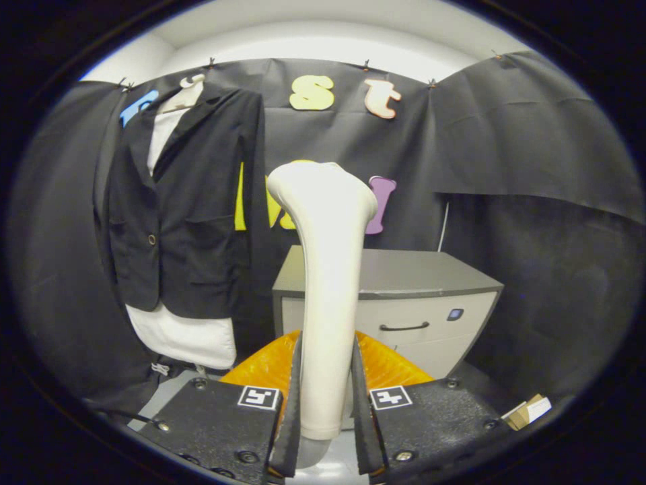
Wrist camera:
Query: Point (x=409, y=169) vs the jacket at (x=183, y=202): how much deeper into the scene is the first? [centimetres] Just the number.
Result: 52.0
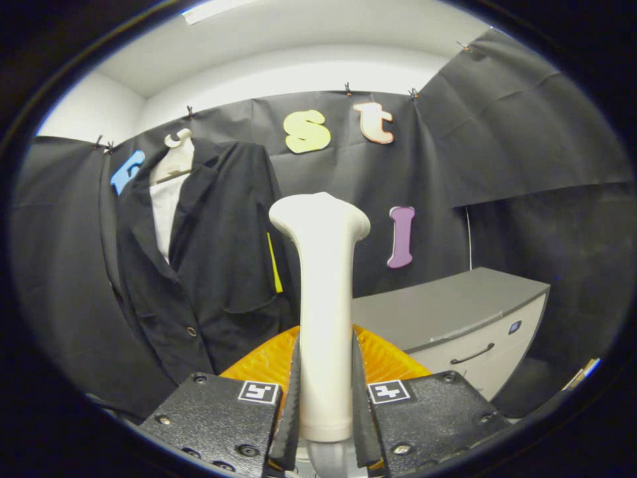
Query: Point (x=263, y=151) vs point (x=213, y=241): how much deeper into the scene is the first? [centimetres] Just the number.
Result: 6.9
